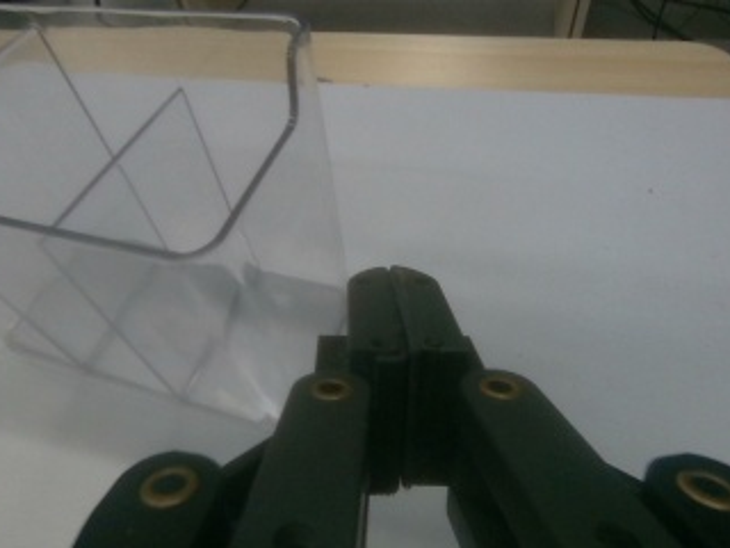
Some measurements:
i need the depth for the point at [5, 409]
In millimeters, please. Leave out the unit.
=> 172
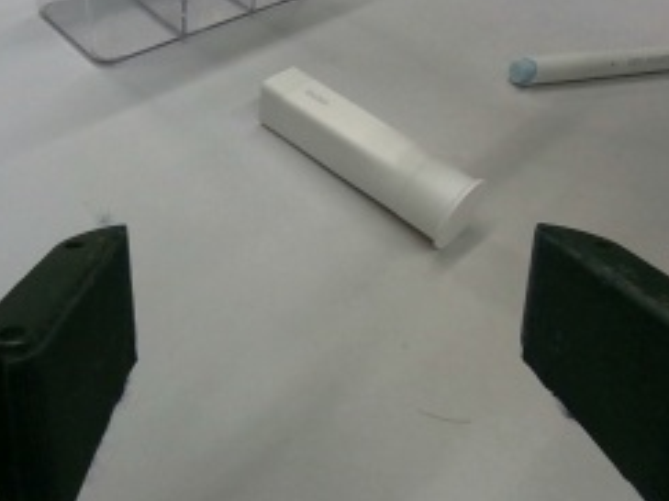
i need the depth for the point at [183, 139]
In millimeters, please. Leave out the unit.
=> 225
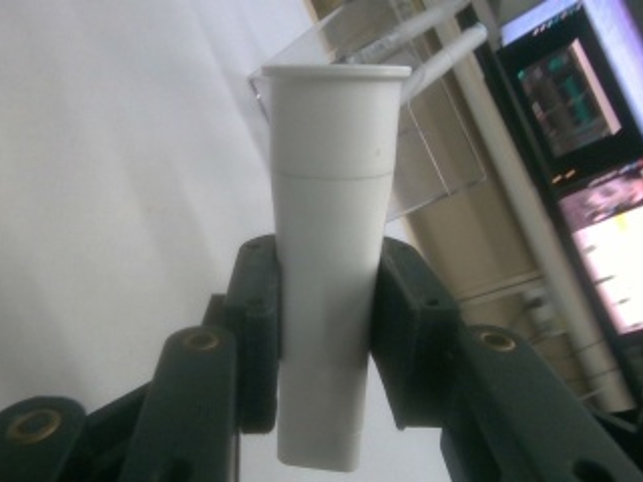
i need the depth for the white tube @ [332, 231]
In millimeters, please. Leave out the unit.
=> 81
